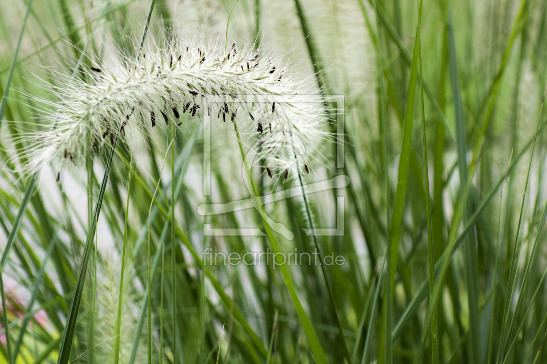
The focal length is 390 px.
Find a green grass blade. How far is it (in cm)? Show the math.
Position in the image: (403, 161)
Opposite edges: (390, 283), (416, 37)
Span in the image = sqrt((416 - 390)^2 + (283 - 37)^2) = 247 px
Physical span ≈ 12.0 cm
Distance = focal length * physical span / span in the image = 390 * 12.0 / 247 = 18.9 cm
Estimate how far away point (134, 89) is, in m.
0.20
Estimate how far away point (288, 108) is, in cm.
21.5
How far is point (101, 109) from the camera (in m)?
0.20
